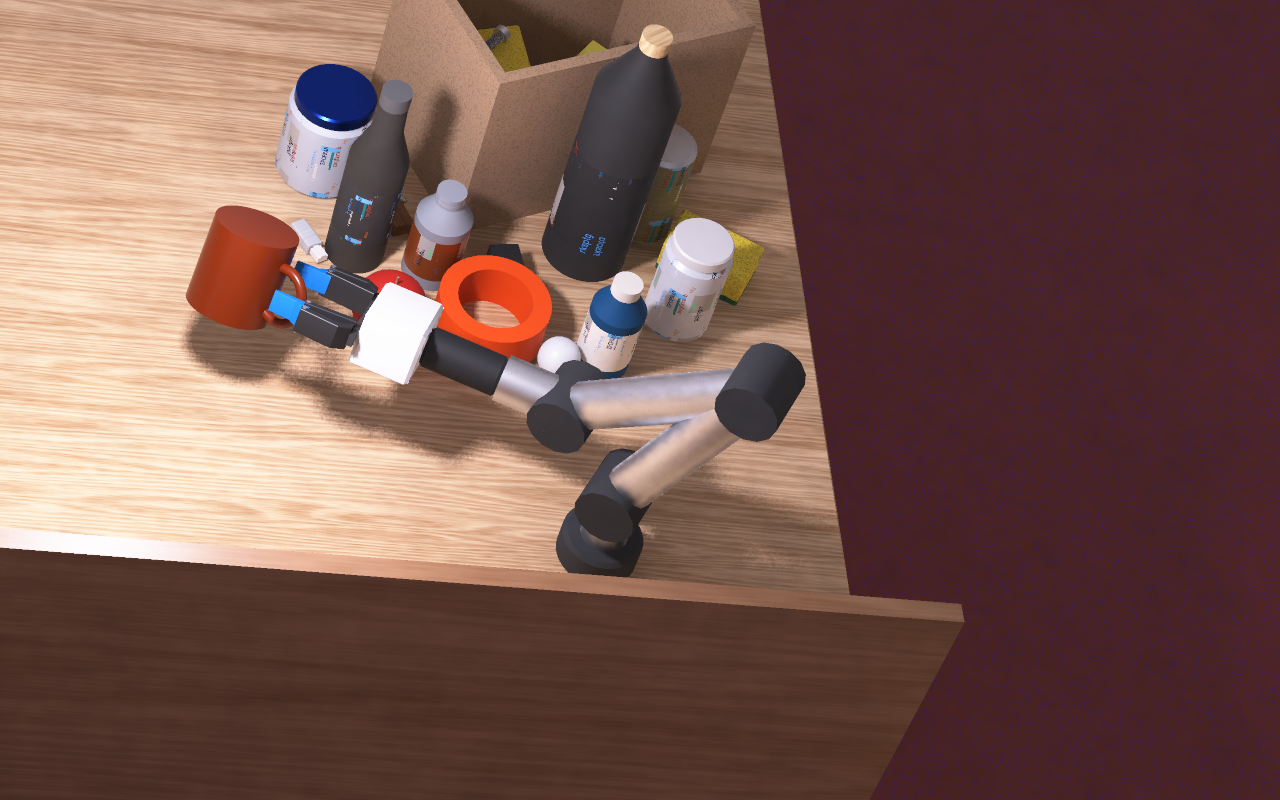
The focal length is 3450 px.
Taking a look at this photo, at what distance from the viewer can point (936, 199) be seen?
463.6 cm

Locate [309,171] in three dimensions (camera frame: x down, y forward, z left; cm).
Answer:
(-22.9, 346.0, 33.1)

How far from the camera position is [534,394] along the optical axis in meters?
3.210

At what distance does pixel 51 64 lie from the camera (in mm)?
3521

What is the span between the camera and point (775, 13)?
15.728 ft

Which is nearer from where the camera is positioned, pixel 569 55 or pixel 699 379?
pixel 699 379

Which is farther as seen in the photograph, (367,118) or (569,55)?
(569,55)

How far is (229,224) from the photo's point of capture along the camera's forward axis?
319.3 cm

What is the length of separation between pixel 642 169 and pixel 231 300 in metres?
0.448

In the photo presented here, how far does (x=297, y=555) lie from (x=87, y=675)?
0.765 ft

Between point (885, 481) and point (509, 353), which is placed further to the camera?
point (885, 481)

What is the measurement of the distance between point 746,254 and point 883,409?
869 millimetres

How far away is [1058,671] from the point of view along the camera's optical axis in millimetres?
4164

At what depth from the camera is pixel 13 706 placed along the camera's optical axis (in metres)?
3.016

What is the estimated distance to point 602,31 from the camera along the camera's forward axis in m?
3.701

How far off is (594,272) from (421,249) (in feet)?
0.632

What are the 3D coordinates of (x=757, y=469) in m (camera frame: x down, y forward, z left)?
(0.069, 3.407, -0.116)
